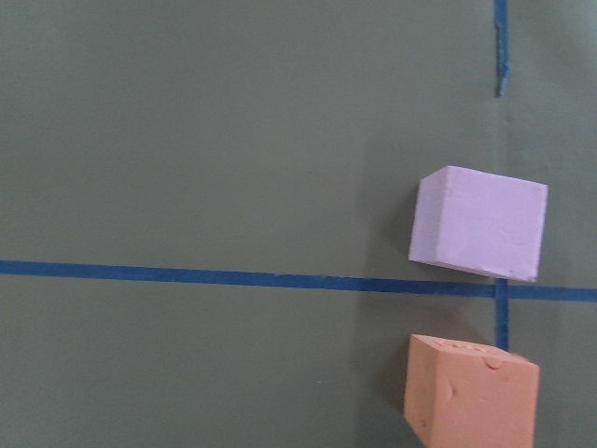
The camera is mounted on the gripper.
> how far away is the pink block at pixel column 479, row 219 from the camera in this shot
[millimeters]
264
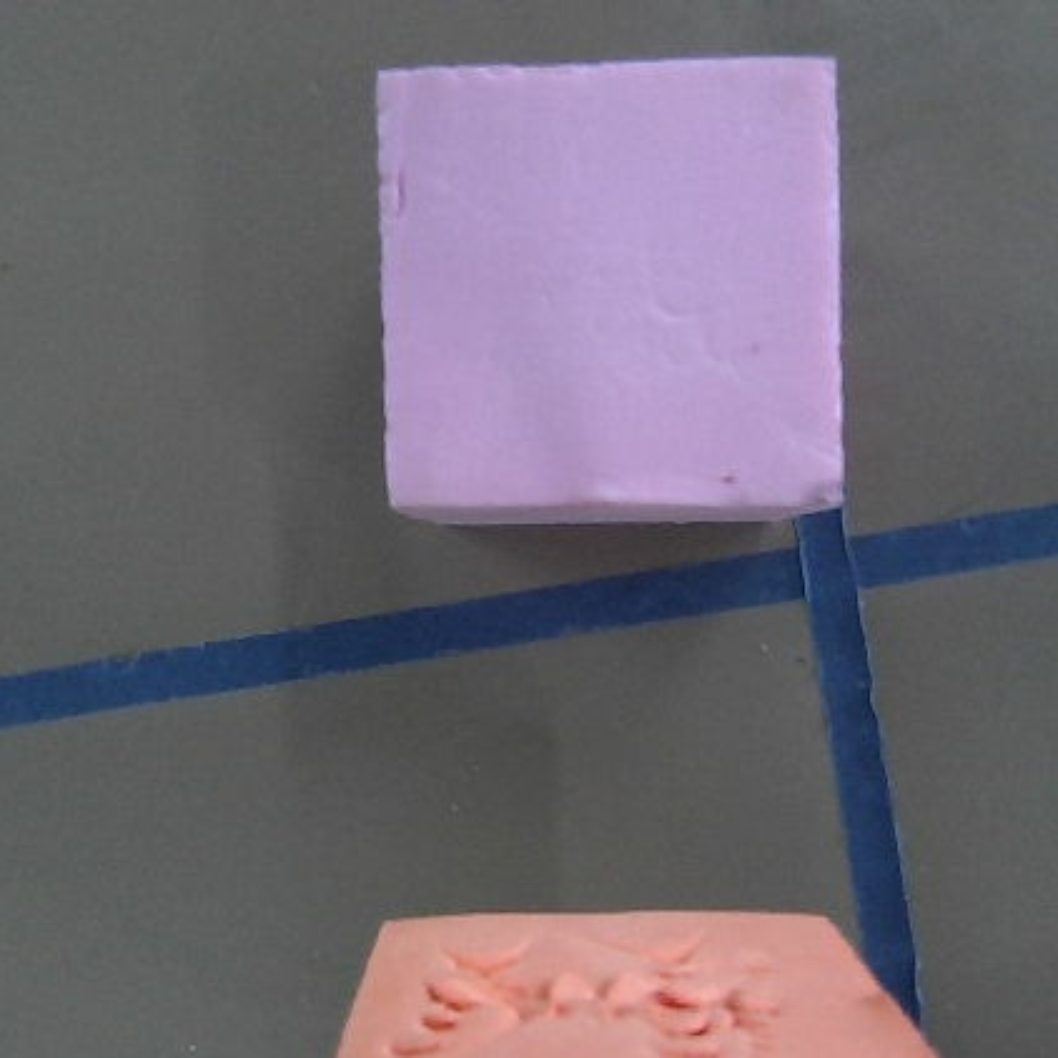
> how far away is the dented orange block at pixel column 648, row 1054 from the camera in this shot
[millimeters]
119
